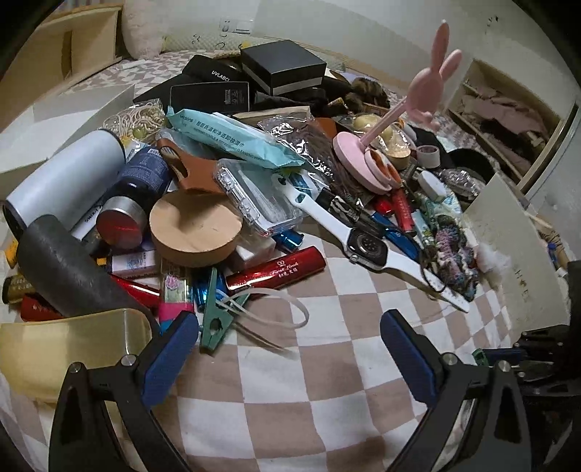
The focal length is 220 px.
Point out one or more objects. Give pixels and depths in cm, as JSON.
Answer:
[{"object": "checkered blanket", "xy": [290, 381], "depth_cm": 12.0}, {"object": "white watch", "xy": [363, 247], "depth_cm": 19.8}]

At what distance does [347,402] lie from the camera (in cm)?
11.6

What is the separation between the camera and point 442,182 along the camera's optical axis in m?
0.302

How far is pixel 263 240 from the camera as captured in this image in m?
0.167

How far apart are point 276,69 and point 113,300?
0.318 metres

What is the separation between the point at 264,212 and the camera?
0.170m

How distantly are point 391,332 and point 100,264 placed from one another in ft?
0.630

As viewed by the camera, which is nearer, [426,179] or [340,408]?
[340,408]

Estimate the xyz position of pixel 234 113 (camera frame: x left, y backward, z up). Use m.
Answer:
(0.067, -0.238, 0.171)

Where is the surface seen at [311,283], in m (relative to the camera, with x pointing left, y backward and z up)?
(-0.018, -0.173, -0.027)

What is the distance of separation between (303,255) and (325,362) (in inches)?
3.30

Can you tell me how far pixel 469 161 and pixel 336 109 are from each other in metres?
0.352

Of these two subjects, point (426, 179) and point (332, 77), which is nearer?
point (426, 179)

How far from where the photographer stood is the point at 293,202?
19.0 cm

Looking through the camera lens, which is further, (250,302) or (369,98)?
(369,98)

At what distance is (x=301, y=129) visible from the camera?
0.236 meters

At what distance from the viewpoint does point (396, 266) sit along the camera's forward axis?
0.643ft

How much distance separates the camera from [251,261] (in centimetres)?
15.9
